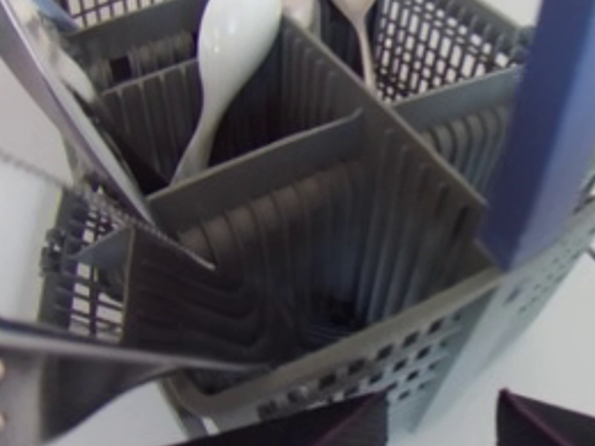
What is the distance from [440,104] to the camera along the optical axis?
0.516 feet

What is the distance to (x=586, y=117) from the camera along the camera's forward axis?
0.075 meters

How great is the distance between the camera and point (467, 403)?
196mm

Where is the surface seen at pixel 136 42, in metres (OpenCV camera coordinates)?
(-0.069, -0.073, 0.198)

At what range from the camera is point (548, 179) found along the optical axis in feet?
0.264

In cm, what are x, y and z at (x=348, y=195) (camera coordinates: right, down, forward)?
(1.5, -0.8, 15.3)

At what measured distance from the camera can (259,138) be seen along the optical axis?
196mm

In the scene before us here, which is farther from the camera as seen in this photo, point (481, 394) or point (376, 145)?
point (481, 394)

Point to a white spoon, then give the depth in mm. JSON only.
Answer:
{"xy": [229, 21], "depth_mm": 153}

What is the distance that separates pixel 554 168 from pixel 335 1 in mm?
163

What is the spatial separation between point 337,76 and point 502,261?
0.077 m

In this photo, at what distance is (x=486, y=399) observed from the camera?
19.7 centimetres

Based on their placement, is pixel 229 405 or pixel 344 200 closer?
pixel 229 405

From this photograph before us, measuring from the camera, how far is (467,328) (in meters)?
0.117

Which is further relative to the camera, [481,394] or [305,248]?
[481,394]

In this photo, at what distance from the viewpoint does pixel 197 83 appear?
0.172m

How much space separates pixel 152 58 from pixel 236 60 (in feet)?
0.203

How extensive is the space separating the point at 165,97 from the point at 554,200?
12.9 cm
